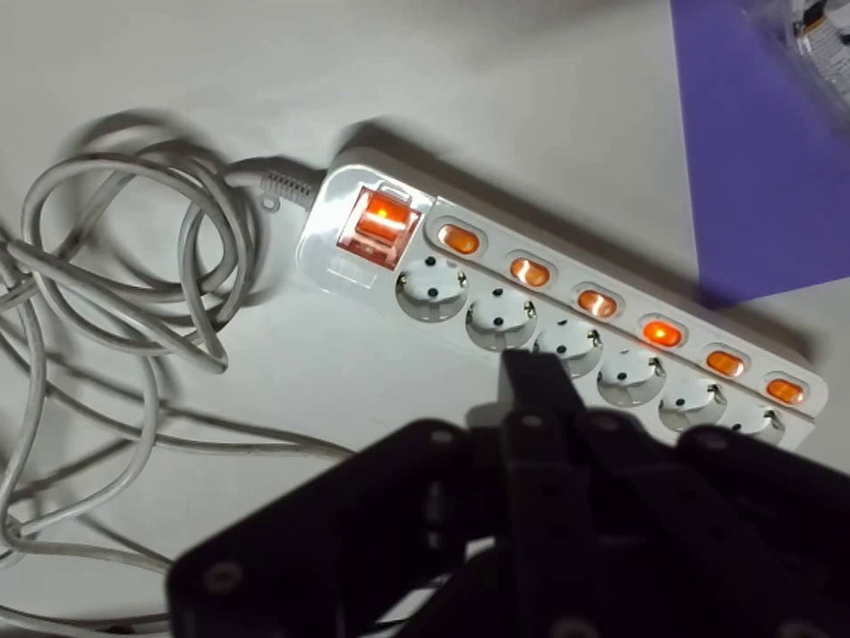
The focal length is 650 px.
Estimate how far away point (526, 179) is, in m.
0.359
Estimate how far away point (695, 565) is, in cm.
8.4
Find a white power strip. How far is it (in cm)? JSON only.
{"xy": [410, 249], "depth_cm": 33.6}
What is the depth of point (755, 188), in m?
0.356
